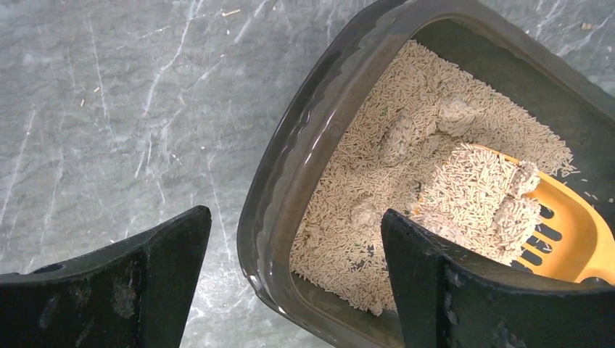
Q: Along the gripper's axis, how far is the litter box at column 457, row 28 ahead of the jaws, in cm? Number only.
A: 11.6
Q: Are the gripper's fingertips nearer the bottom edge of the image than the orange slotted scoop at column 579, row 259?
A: no
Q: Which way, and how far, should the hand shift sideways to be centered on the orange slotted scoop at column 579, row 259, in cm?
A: right: 18.0
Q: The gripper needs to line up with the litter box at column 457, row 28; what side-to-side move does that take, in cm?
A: right: 10.1
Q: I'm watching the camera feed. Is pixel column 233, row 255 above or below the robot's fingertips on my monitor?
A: below
